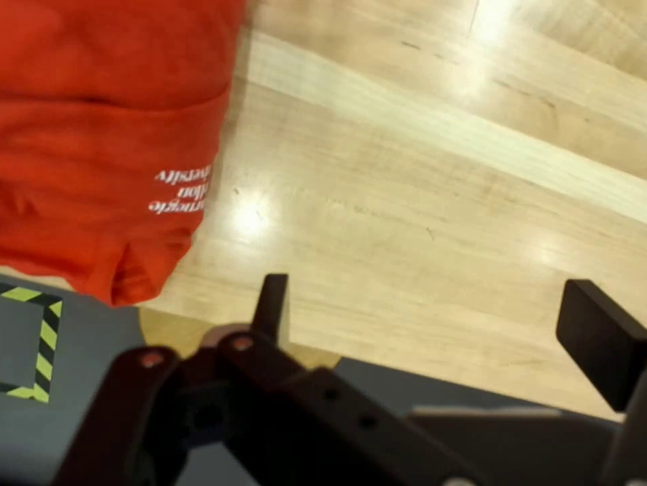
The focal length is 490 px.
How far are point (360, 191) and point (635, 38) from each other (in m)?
0.18

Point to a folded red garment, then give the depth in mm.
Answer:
(60, 155), 261 mm

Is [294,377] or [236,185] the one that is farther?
[236,185]

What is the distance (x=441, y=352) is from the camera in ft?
1.28

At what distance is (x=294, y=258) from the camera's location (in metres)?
0.34

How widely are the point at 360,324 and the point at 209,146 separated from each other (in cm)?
17.6

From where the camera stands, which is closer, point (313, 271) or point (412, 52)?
point (412, 52)

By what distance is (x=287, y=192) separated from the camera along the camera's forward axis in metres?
0.32

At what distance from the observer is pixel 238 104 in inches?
11.45

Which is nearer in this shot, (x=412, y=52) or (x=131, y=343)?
(x=412, y=52)

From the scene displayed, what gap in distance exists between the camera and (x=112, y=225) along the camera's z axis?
292mm

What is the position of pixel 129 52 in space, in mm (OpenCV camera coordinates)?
(-92, -91, 238)

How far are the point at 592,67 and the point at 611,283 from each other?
0.16 m

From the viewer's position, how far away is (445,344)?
1.266 feet

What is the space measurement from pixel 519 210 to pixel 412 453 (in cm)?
28.9

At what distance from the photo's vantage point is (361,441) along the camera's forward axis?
0.08 m

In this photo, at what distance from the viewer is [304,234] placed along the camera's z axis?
0.33 metres

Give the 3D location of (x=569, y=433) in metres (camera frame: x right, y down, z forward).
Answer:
(0.045, 0.035, 0.089)
